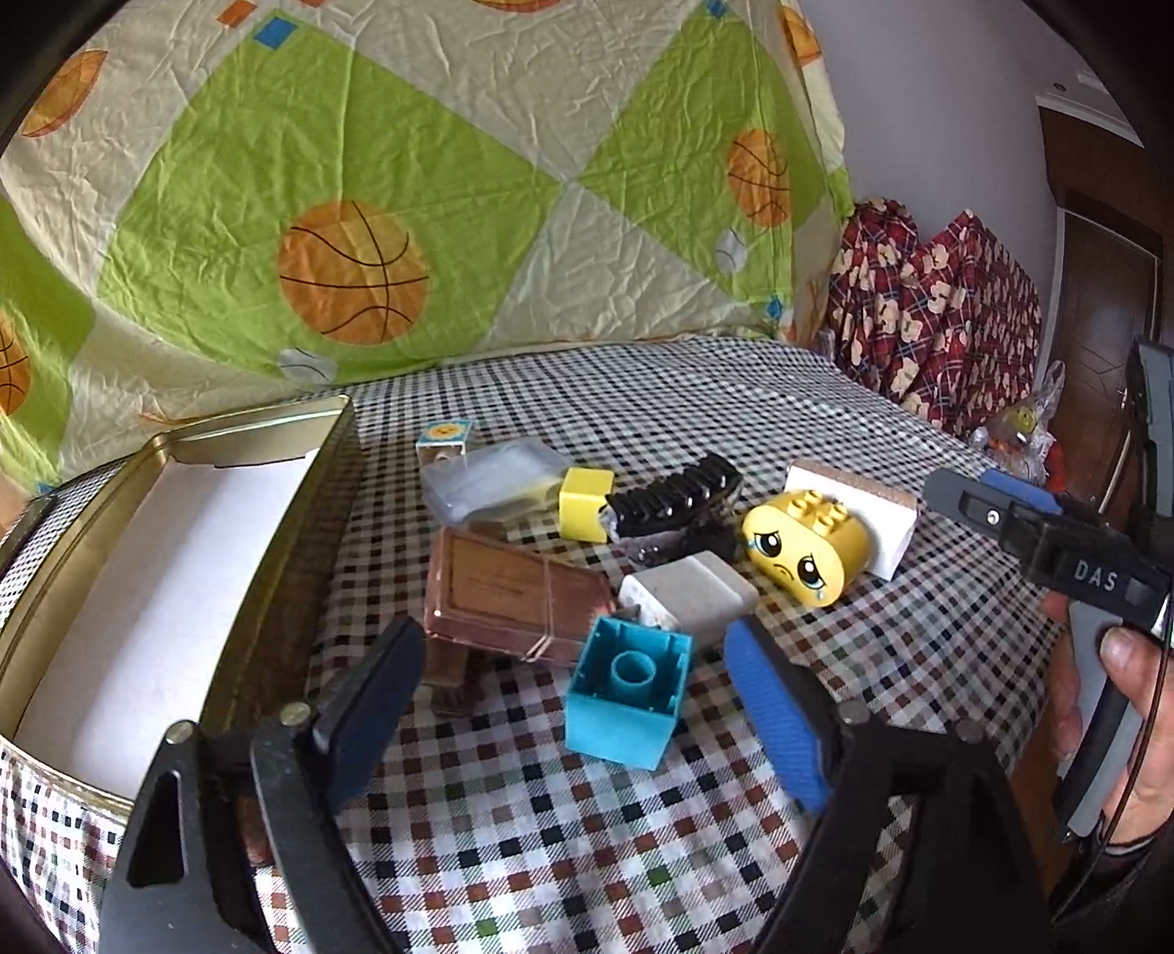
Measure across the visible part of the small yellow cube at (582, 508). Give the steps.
Real size ~ 3.9 cm
Edge pixels: (579, 542), (587, 468)
Size in the image = sqrt((587 - 579)**2 + (542 - 468)**2) = 74 px
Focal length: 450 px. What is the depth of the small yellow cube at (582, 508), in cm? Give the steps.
Distance from the camera = focal length * real size / size in the image = 450 * 3.9 / 74 = 23.7 cm
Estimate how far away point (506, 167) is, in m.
0.37
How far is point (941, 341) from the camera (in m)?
0.61
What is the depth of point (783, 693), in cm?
7.9
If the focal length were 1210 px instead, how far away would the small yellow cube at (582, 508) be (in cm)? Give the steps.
Distance from the camera = focal length * real size / size in the image = 1210 * 3.9 / 74 = 63.8 cm
